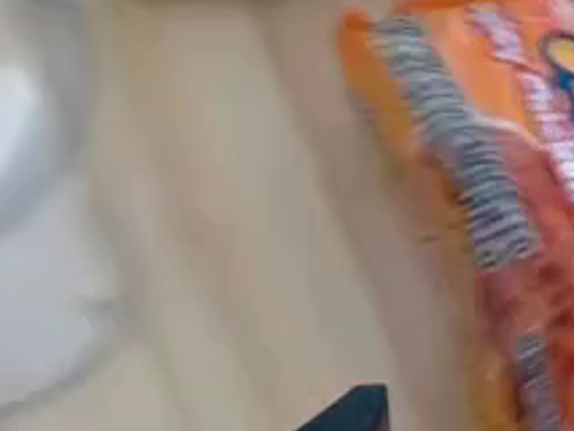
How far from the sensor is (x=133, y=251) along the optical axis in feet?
0.77

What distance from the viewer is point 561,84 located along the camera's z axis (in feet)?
0.68

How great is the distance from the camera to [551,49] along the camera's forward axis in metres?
0.21

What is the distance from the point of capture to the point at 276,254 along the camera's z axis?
23.2 cm

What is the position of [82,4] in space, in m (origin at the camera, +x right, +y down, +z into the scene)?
(-0.054, -0.058, 0.261)

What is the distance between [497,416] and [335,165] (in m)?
0.08

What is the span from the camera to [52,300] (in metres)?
0.23

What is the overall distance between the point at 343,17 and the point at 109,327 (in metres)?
0.10

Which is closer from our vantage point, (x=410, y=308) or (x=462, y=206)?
(x=462, y=206)

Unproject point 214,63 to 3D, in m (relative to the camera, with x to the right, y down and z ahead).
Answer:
(-0.018, -0.042, 0.254)

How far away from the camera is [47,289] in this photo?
23.1 cm

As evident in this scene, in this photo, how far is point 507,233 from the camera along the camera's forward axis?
0.631ft

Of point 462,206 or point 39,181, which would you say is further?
point 39,181

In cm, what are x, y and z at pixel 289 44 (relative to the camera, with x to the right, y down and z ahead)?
(0.2, -4.8, 25.6)

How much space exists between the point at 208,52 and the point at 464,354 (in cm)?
11.0

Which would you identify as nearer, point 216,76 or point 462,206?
point 462,206

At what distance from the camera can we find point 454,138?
20.1cm

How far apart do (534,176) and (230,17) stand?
0.349 ft

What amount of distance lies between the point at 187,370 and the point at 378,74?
87 mm

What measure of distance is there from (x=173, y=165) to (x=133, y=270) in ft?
0.10

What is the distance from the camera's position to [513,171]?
0.20 metres
